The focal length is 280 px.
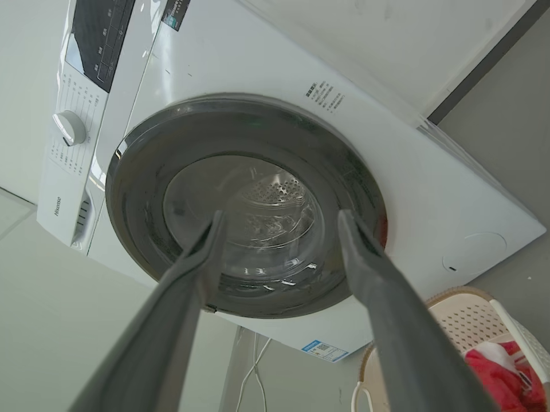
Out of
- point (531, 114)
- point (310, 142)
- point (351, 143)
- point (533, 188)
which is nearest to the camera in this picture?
point (310, 142)

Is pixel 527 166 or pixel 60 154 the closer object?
pixel 60 154

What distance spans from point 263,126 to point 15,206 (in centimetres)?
154.2

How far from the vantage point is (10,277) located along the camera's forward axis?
1112 millimetres

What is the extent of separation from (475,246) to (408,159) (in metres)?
0.240

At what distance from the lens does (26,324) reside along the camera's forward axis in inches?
41.18

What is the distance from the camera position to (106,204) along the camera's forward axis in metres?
0.498

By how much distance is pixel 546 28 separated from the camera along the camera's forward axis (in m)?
0.721

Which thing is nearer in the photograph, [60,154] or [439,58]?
[60,154]

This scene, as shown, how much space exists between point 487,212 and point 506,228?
0.193 ft

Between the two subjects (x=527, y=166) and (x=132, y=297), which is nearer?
(x=527, y=166)

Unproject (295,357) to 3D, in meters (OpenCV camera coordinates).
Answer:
(0.074, 0.566, 1.057)

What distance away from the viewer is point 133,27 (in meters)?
0.366

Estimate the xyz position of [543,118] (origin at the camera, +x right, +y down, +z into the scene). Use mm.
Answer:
(616, -201, 622)

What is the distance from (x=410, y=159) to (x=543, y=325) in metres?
0.364

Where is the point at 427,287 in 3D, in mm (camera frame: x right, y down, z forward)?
(317, 170, 586)

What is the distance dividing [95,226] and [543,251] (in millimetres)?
867

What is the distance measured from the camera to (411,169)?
17.11 inches

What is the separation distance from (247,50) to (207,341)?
1369 millimetres

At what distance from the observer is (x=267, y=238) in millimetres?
629

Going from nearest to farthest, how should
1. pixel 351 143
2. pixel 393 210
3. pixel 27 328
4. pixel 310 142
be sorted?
pixel 310 142
pixel 351 143
pixel 393 210
pixel 27 328

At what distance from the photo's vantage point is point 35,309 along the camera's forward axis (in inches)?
42.93

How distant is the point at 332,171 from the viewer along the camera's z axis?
403 millimetres
